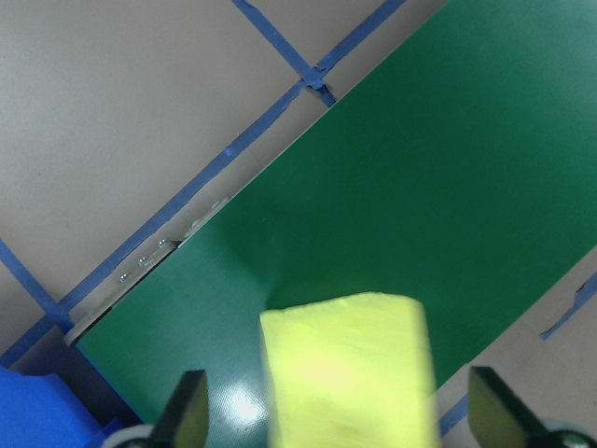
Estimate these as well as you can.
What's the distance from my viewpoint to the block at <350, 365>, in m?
Maybe 0.205 metres.

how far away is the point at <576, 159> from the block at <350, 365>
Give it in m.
Roughly 0.158 metres in a straight line.

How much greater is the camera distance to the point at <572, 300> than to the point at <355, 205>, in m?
It's 0.063 metres farther away.

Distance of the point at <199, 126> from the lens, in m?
About 0.299 metres from the camera.

